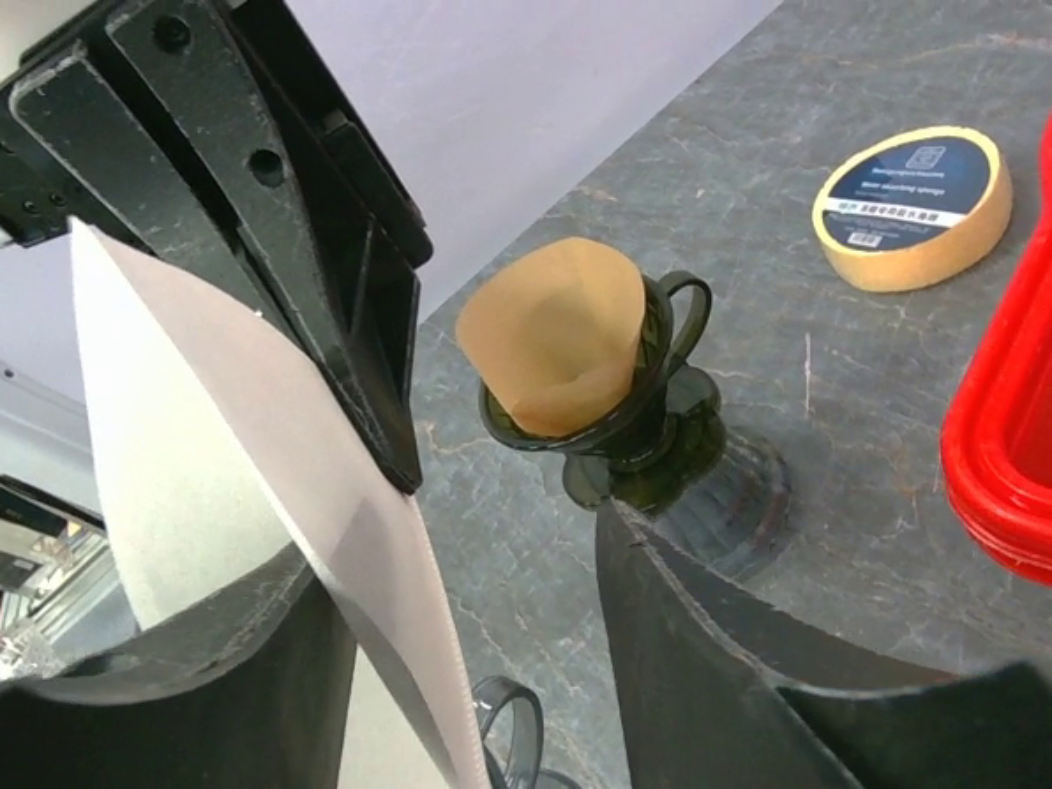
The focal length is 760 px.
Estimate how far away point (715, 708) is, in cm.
6.9
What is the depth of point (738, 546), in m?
0.42
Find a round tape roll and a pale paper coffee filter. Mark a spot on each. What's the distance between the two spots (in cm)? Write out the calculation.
Round tape roll: at (913, 207), depth ~ 45.8 cm
Pale paper coffee filter: at (553, 316), depth ~ 35.4 cm
Offset across the image ~ 24.1 cm
Depth offset = 45.8 - 35.4 = 10.4 cm
Total distance = sqrt(offset across the image**2 + depth offset**2) = sqrt(24.1**2 + 10.4**2) = 26.2 cm
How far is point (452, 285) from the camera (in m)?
0.86
